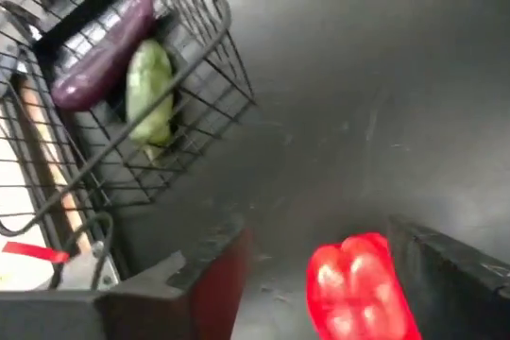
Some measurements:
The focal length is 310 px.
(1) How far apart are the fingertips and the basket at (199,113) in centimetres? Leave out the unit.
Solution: 25.1
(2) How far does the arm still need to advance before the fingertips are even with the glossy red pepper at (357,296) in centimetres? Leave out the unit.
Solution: 6.3
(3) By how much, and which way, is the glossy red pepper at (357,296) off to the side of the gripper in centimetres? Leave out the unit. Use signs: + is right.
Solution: 3.3
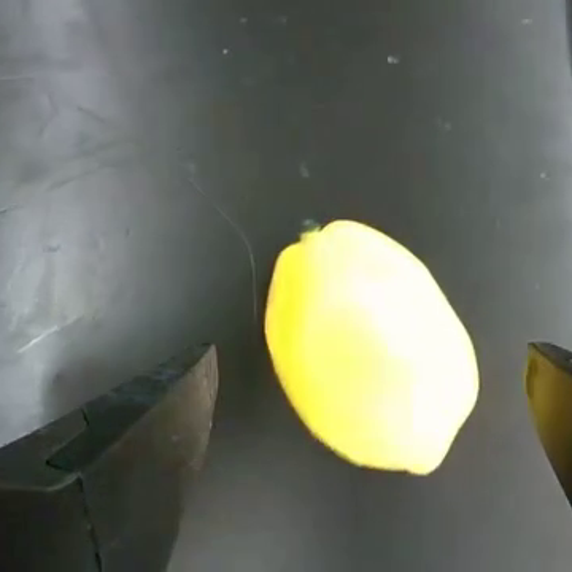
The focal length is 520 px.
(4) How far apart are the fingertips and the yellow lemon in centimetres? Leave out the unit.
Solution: 1.7
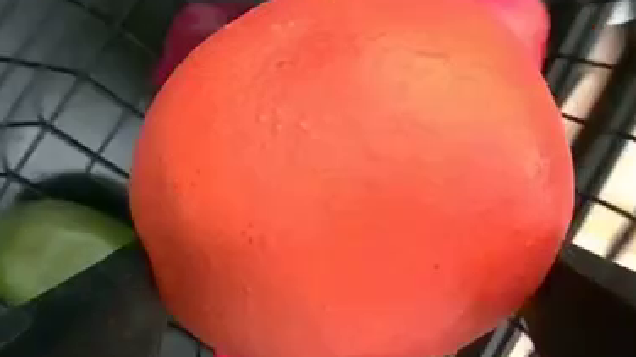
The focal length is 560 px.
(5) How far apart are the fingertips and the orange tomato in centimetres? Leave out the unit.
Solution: 3.6
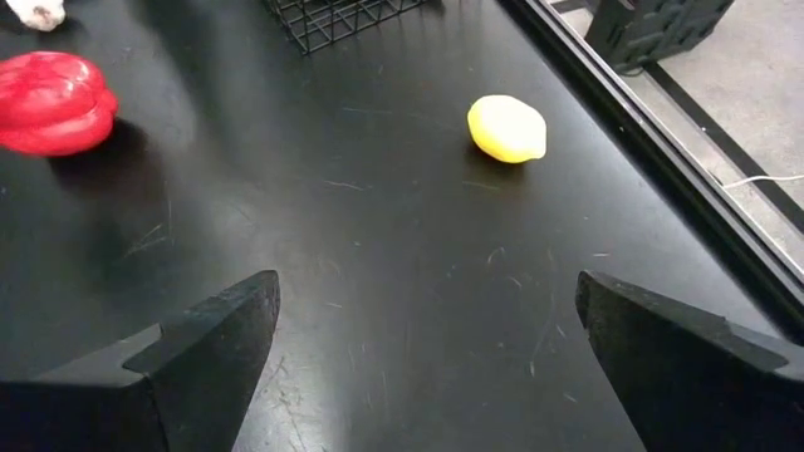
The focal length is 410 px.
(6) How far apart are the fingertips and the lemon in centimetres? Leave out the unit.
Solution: 24.9
